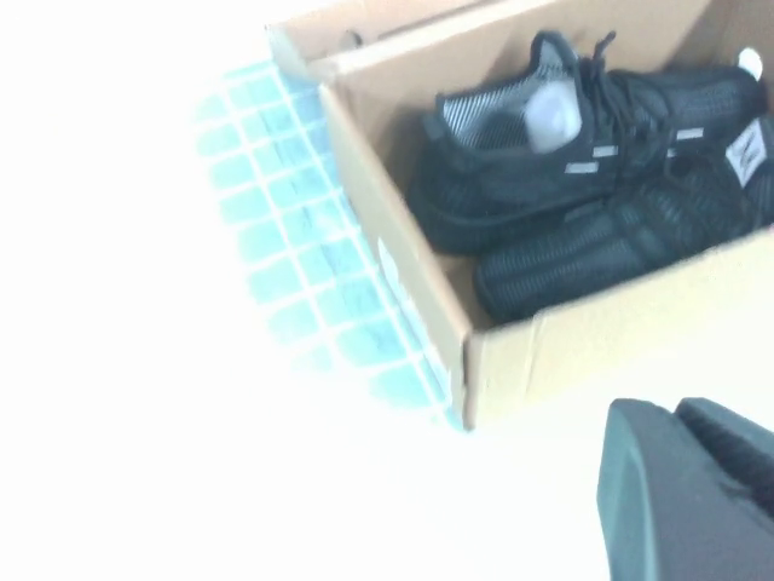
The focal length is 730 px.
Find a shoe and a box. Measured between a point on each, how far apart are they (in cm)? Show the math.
Shoe: at (485, 190), depth ~ 47.8 cm
Box: at (714, 297), depth ~ 45.1 cm
Difference in the image plane ~ 15.2 cm
Depth difference = 47.8 - 45.1 = 2.7 cm
Distance = sqrt(difference in the image plane**2 + depth difference**2) = sqrt(15.2**2 + 2.7**2) = 15.4 cm
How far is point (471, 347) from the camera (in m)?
0.373
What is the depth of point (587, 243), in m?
0.483
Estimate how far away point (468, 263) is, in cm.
52.8
